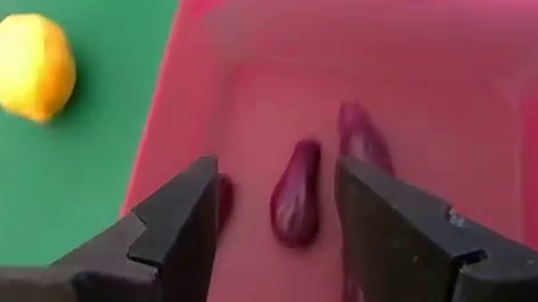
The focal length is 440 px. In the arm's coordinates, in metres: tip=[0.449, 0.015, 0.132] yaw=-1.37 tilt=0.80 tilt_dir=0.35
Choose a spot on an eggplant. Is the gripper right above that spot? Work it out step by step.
Eggplant: at (295, 216)
Where the gripper would land: (296, 250)
Gap right in the image ≈ 0.001 m
Gap up in the image ≈ 0.013 m
Image right, in the arm's axes = (cos(yaw), sin(yaw)) = (cos(-1.37), sin(-1.37)) = (0.199, -0.980)
Image up, in the arm's axes = (-sin(yaw), cos(yaw)) = (0.980, 0.199)
Move = gap right * image right + gap up * image up = 0.001 * (0.199, -0.980) + 0.013 * (0.980, 0.199) = (0.013, 0.002) m
New position = tip + move = (0.449, 0.015) + (0.013, 0.002) = (0.462, 0.017) m
Length of the move = sqrt(0.013^2 + 0.002^2) = 0.013 m
Lined up (within 0.02 m)? 0.013 < 0.02, so yes
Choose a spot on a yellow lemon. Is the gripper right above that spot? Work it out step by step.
Yellow lemon: at (28, 55)
Where the gripper would land: (296, 250)
Gap right in the image ≈ -0.147 m
Gap up in the image ≈ 0.105 m
Image right, in the arm's axes = (cos(yaw), sin(yaw)) = (cos(-1.37), sin(-1.37)) = (0.199, -0.980)
Image up, in the arm's axes = (-sin(yaw), cos(yaw)) = (0.980, 0.199)
Move = gap right * image right + gap up * image up = -0.147 * (0.199, -0.980) + 0.105 * (0.980, 0.199) = (0.074, 0.165) m
New position = tip + move = (0.449, 0.015) + (0.074, 0.165) = (0.523, 0.180) m
Length of the move = sqrt(0.074^2 + 0.165^2) = 0.181 m
Lined up (within 0.02 m)? 0.181 >= 0.02, so no
